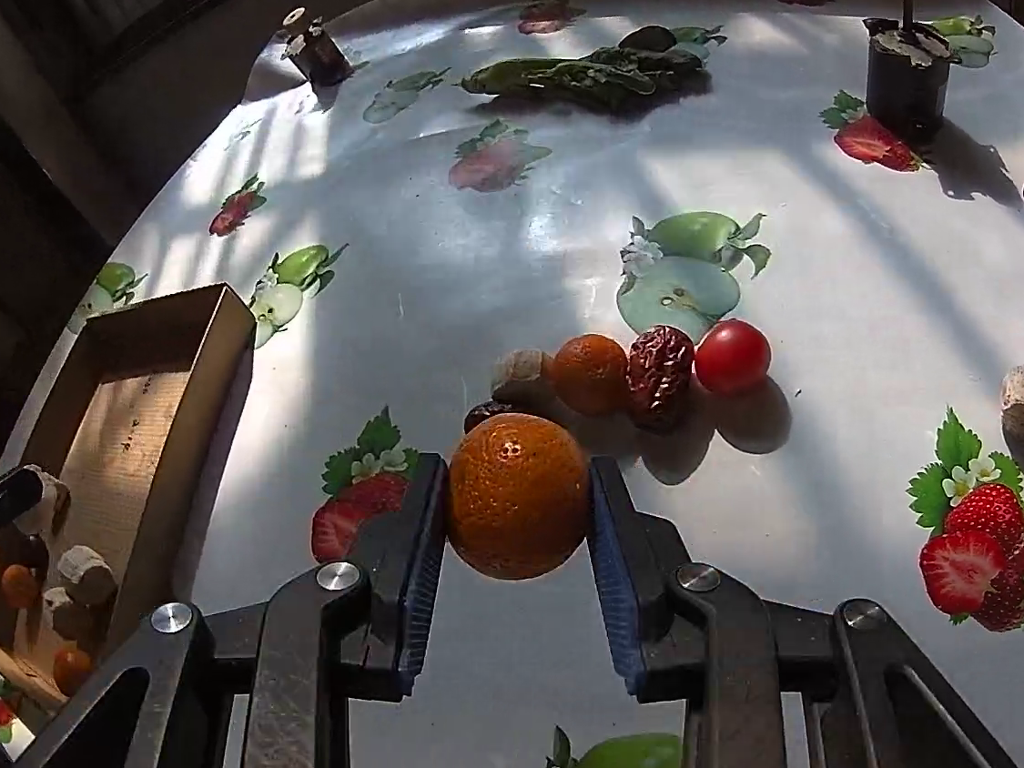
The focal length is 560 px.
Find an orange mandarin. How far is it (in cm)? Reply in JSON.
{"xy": [518, 496], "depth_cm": 10.5}
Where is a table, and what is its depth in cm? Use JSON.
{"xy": [837, 261], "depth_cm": 24.6}
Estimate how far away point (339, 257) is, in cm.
37.3
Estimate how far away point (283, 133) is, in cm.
56.6
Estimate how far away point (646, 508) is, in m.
0.209
